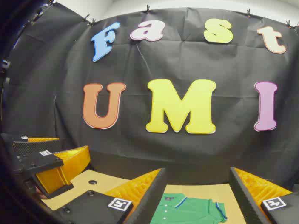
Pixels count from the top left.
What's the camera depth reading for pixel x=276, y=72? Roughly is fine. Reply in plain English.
Depth: 50 centimeters.

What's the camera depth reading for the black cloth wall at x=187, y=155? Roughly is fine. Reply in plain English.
Depth: 63 centimeters.

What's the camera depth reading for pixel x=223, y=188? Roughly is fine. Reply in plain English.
Depth: 53 centimeters.

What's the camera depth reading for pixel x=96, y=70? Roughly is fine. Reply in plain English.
Depth: 79 centimeters.

